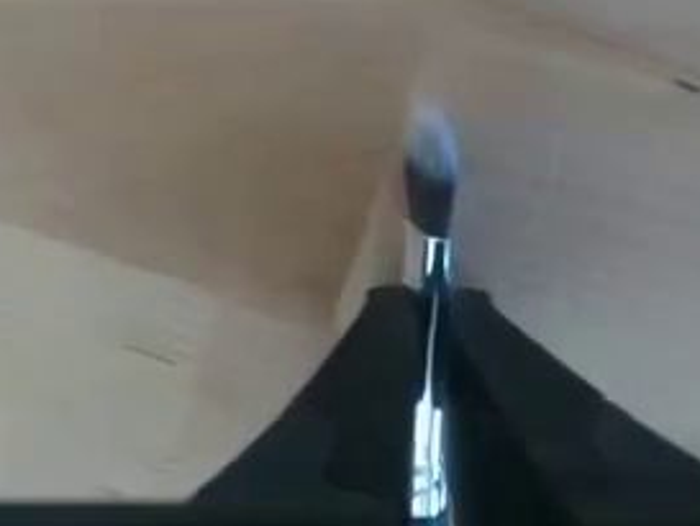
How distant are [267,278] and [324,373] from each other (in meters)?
0.026

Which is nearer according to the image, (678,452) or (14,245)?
(678,452)

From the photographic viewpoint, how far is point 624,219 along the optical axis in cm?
9.7

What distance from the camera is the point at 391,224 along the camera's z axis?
9.9 centimetres

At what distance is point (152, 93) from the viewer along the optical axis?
9.1cm

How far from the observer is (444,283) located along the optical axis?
0.332 feet

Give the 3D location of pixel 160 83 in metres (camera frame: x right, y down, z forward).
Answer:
(-0.021, -0.020, 0.091)

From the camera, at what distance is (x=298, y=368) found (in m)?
0.107

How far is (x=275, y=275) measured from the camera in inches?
3.98

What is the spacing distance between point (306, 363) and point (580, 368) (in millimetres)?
34

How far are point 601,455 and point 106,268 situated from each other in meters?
0.062

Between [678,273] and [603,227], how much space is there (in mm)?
11

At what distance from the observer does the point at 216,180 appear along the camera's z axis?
9.6cm

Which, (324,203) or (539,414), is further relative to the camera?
(324,203)

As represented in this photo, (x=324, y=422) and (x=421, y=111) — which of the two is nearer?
(x=324, y=422)

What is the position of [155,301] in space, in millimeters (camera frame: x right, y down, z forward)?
(-24, 5, 103)

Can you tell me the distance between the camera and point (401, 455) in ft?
0.211

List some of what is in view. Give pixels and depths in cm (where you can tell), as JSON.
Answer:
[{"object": "bristle tuft", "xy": [434, 144], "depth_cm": 9.5}, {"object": "silvery ferrule", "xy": [429, 311]}]
